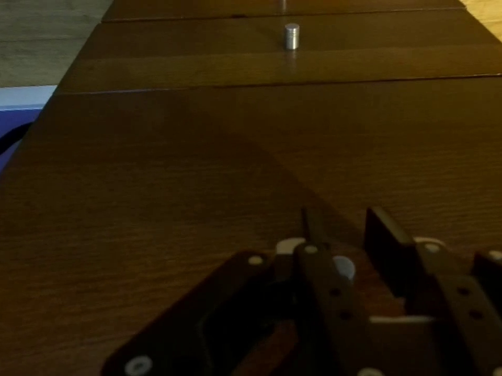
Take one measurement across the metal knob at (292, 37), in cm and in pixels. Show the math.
True span: about 2.1 cm
Opposite edges: (292, 23), (292, 50)
Span in the image = 50 - 23 = 27 px
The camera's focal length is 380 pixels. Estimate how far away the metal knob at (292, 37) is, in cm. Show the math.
Distance = focal length * true span / span in the image = 380 * 2.1 / 27 = 29.6 cm
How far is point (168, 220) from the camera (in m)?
0.187
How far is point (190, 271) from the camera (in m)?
0.166
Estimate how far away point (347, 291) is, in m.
0.098
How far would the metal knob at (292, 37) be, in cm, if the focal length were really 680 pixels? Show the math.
Distance = focal length * true span / span in the image = 680 * 2.1 / 27 = 52.9 cm
